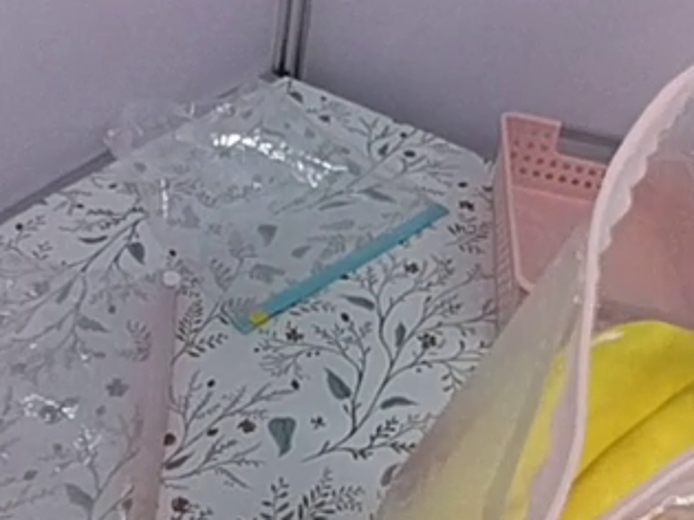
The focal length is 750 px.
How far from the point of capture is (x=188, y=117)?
32.59 inches

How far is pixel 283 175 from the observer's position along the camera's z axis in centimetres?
75.7

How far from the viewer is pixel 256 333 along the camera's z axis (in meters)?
0.578

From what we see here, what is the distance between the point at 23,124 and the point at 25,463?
0.344m

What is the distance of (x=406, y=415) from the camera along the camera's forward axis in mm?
530

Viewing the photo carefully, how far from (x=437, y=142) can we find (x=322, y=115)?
0.136 meters

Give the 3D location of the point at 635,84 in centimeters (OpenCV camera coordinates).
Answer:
(30.7, -19.6, 76.0)

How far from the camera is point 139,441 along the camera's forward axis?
0.484m

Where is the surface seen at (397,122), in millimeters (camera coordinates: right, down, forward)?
(58, -163, 879)

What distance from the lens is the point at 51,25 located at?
2.111 ft

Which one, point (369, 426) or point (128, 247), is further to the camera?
point (128, 247)

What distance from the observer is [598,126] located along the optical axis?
80.7 cm

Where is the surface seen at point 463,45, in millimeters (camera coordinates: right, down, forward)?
(132, -255, 856)

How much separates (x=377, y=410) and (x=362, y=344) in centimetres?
6.6

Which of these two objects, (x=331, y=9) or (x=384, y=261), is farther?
(x=331, y=9)

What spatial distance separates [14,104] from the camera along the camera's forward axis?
645mm

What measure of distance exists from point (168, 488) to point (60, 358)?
0.476 feet

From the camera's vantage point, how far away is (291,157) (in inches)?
30.92

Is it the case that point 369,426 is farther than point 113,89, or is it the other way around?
point 113,89

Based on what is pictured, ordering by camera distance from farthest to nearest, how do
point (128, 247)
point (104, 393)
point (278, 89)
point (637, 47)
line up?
point (278, 89)
point (637, 47)
point (128, 247)
point (104, 393)

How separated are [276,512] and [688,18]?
0.617m

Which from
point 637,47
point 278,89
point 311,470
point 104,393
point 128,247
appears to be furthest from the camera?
point 278,89

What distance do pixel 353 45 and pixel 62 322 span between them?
0.543m
